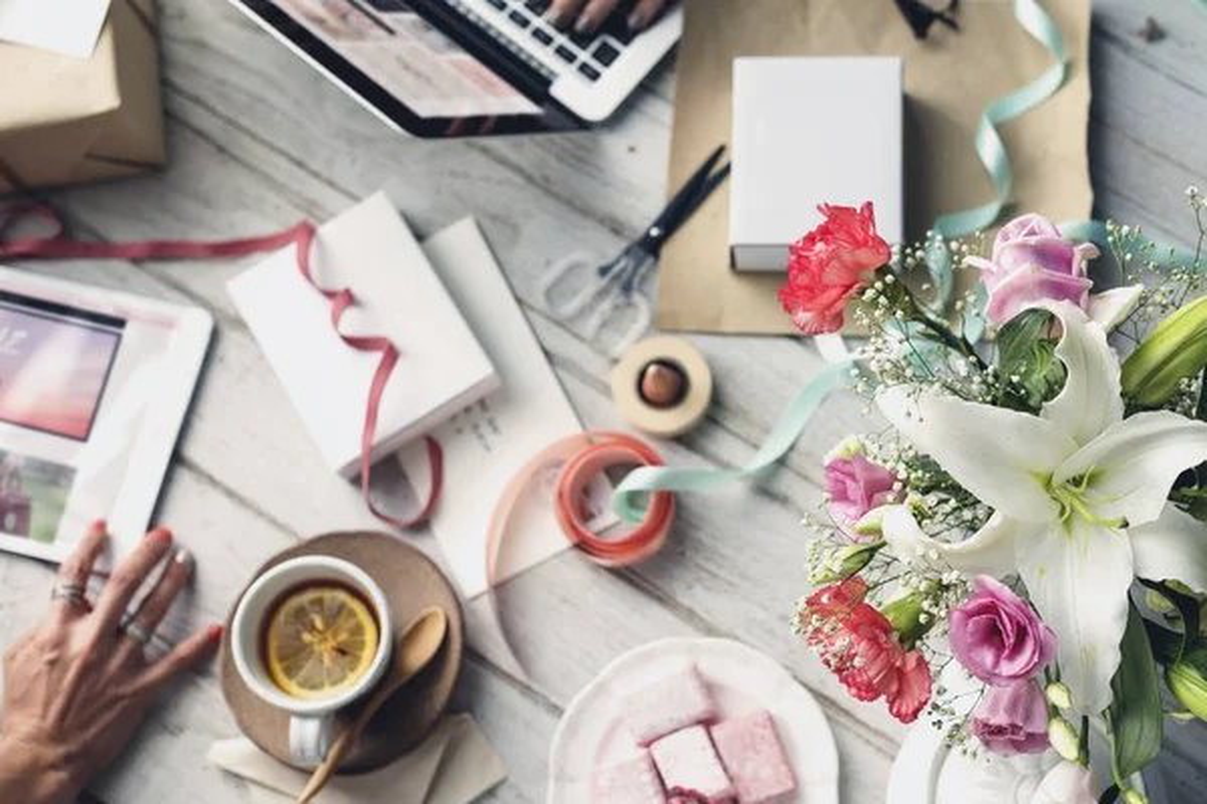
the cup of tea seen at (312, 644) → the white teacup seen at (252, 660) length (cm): 3
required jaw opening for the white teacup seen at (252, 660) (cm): 8
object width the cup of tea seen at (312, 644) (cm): 8
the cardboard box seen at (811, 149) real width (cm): 11
